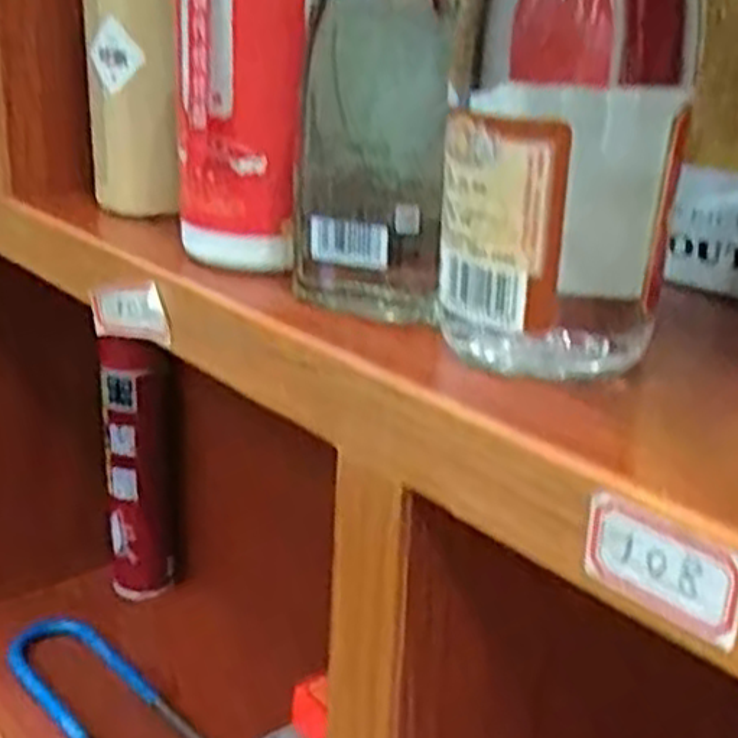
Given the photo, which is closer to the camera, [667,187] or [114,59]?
[667,187]

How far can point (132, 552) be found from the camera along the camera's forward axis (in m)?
1.017

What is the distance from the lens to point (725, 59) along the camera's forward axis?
0.419m

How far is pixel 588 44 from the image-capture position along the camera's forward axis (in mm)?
324

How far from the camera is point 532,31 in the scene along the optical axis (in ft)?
1.005

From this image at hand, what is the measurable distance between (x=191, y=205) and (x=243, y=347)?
89mm

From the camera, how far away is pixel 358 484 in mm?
345

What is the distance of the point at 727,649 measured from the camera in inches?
9.62

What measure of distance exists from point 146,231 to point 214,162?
3.67 inches

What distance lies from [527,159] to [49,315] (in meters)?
0.667

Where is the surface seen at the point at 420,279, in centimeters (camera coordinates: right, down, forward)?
(1.8, -3.2, 36.3)

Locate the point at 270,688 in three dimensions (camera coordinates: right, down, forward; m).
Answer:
(-0.106, 0.341, 1.062)

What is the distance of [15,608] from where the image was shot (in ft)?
3.213

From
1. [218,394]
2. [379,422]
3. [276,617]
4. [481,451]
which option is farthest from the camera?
[276,617]

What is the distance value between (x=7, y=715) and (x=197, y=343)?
63.6 centimetres

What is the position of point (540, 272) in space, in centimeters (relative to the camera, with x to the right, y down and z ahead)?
(5.1, -2.9, 30.7)

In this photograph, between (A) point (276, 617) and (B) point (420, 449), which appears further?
(A) point (276, 617)

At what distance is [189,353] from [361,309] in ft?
0.270

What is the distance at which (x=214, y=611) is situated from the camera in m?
1.054

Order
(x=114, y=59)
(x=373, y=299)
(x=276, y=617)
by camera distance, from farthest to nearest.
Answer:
(x=276, y=617)
(x=114, y=59)
(x=373, y=299)

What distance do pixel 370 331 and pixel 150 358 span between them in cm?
58.1

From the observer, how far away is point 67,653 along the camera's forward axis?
913 millimetres

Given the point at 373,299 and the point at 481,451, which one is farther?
the point at 373,299
